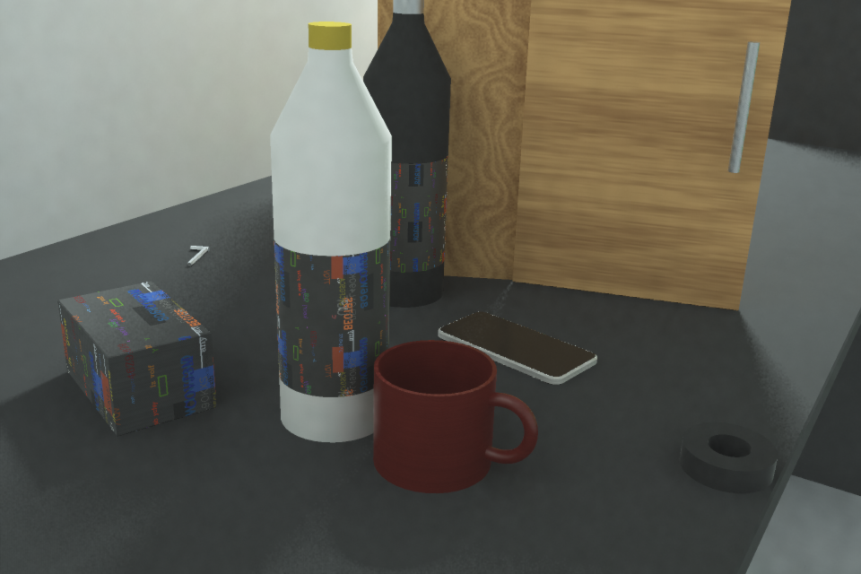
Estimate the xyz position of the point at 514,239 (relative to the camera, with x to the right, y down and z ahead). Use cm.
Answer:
(9.4, -5.3, 102.6)

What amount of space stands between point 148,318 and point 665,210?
532 mm

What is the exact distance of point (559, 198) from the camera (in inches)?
38.72

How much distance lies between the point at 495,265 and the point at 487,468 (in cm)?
39.9

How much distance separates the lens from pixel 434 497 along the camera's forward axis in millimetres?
648

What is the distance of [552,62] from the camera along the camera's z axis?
934 millimetres

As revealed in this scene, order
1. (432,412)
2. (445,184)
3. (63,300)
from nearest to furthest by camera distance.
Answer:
(432,412)
(63,300)
(445,184)

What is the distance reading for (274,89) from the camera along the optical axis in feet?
4.56

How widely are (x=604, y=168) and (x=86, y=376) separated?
0.55 m

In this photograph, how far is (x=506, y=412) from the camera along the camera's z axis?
763 millimetres

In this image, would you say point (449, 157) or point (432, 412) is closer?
point (432, 412)

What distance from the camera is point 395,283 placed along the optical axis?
95.1 centimetres

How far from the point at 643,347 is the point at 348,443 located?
33.0 cm

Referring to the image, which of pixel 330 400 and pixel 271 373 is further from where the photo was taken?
pixel 271 373

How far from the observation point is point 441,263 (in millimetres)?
972

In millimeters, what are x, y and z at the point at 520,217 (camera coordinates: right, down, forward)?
(99, -76, 1003)

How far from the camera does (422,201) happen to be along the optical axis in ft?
3.02
